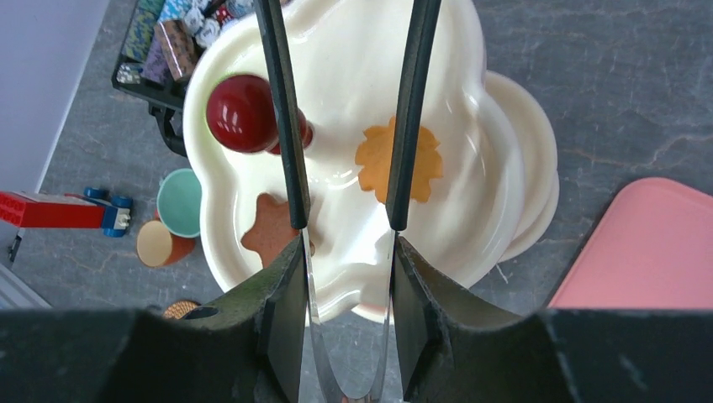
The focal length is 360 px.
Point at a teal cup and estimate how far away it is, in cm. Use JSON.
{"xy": [179, 191], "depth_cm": 48.9}
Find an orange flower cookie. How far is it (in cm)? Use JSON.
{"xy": [375, 150], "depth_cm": 17.4}
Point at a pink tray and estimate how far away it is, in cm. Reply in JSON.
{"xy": [642, 269], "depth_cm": 34.1}
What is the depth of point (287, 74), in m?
0.11
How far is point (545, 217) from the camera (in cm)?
36.2
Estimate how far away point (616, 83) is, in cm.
36.2
